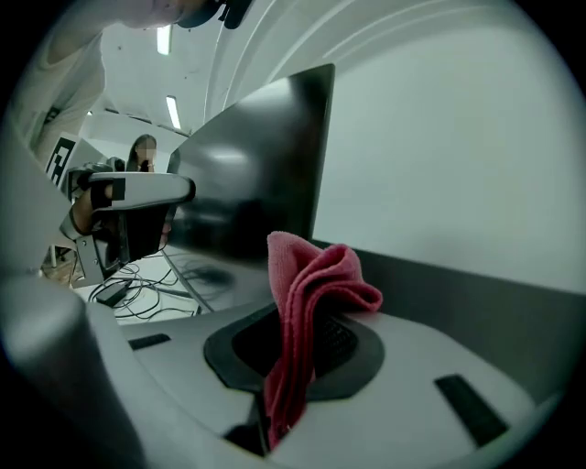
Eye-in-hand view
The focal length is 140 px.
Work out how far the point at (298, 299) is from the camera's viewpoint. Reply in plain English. That's 8.4 cm.
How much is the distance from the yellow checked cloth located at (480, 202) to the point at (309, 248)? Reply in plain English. I can't answer that: there isn't a yellow checked cloth in the photo.
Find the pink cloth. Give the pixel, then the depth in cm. (314, 279), 8.7 cm
